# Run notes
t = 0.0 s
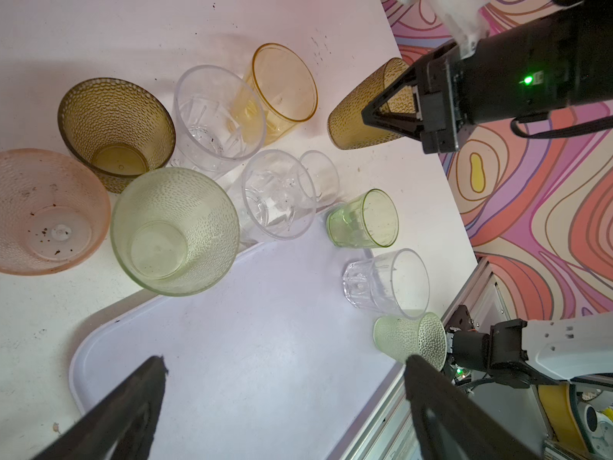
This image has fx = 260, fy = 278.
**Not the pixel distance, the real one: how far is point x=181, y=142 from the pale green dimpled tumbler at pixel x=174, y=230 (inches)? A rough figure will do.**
4

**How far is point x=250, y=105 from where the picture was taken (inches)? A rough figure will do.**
10

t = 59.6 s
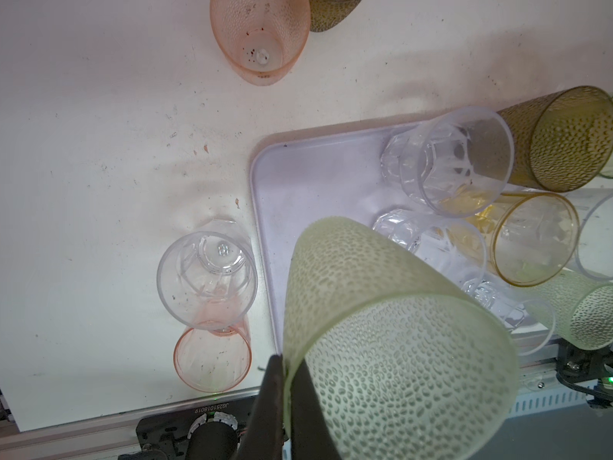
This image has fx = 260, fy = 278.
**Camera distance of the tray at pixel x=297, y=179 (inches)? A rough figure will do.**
11

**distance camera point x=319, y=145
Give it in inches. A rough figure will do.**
11

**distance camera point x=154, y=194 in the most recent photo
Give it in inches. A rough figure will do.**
11

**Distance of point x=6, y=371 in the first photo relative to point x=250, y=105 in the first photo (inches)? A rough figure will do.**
11

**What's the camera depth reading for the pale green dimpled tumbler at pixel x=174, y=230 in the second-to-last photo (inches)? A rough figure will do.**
10

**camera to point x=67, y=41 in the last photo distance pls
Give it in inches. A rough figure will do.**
9

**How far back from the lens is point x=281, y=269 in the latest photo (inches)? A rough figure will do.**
12

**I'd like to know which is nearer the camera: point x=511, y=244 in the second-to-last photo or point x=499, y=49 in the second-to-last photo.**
point x=499, y=49 in the second-to-last photo

